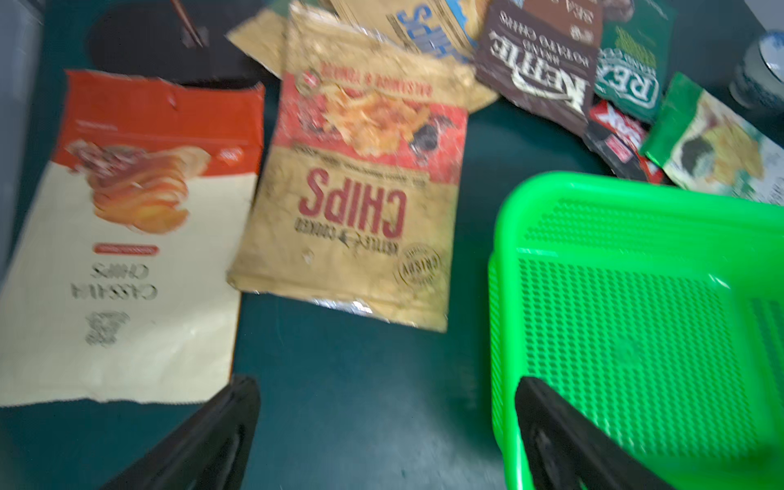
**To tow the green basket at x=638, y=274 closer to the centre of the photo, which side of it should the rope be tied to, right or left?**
left

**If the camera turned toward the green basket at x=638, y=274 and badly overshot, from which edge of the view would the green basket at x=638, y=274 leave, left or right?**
left

